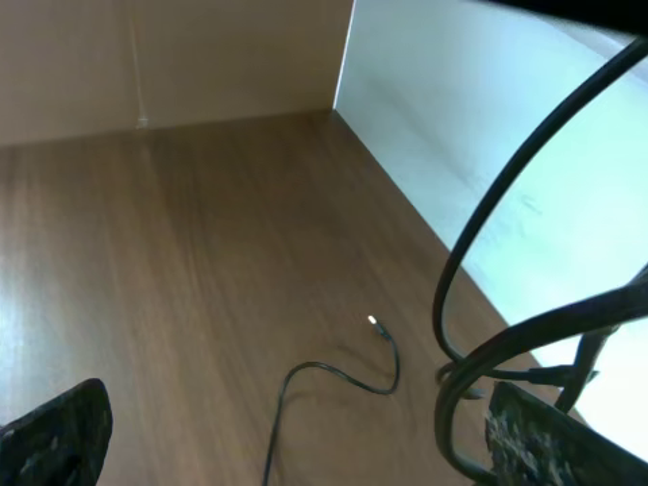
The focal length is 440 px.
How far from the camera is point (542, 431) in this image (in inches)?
2.99

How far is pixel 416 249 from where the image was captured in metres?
0.749

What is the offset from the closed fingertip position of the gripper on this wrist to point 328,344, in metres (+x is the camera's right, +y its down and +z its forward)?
(0.011, 0.103, 0.500)

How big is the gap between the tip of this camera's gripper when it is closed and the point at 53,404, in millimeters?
48

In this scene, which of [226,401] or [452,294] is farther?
[452,294]

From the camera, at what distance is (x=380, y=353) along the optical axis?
0.600m

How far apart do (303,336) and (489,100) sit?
16.31 inches

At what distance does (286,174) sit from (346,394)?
0.424 m

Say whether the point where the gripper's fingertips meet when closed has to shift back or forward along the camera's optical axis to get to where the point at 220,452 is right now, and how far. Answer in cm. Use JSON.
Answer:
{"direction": "forward", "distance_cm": 38.2}

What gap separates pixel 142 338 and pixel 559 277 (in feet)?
1.783

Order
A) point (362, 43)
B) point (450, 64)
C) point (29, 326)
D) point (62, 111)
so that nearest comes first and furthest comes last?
1. point (29, 326)
2. point (450, 64)
3. point (62, 111)
4. point (362, 43)

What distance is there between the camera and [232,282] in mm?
631

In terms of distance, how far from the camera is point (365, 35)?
0.837 m

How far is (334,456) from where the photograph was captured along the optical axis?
499 mm

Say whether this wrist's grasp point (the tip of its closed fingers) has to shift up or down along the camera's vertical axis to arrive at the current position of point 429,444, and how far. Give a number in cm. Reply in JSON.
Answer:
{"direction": "down", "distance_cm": 20.7}

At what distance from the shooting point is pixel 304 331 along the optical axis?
600 millimetres

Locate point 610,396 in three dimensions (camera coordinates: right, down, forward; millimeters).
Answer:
(352, 189, 554)

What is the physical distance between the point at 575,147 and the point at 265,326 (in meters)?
0.441

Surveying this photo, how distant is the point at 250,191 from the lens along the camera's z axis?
0.769 metres

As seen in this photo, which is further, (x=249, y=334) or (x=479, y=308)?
(x=479, y=308)

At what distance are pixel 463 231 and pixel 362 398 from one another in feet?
0.963

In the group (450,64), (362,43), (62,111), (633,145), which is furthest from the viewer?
(362,43)

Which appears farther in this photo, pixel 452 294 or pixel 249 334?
pixel 452 294

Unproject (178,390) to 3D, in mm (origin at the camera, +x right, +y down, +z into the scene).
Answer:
(-173, 176, 513)

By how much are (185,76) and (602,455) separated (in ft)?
2.826

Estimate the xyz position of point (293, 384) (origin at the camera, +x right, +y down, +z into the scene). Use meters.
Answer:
(-0.039, 0.177, 0.548)

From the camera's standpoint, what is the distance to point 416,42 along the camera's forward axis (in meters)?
0.716
